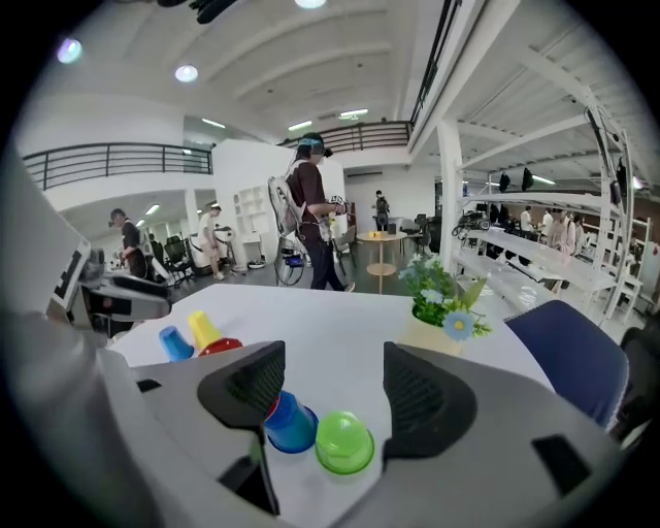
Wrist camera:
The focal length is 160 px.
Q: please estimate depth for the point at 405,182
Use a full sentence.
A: Seen from the camera, the point at 405,182 lies at a depth of 475.3 centimeters.
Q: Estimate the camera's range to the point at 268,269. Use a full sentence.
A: The point at 268,269 appears at a camera distance of 325.8 centimeters.
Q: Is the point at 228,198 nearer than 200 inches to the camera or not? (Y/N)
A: Y.
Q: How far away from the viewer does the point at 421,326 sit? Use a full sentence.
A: From the viewpoint of this photo, the point at 421,326 is 24.1 centimeters away.
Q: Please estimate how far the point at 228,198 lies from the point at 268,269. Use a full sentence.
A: The real-world distance between the point at 228,198 and the point at 268,269 is approximately 246.3 centimeters.
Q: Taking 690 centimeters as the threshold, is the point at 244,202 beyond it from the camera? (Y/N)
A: N.
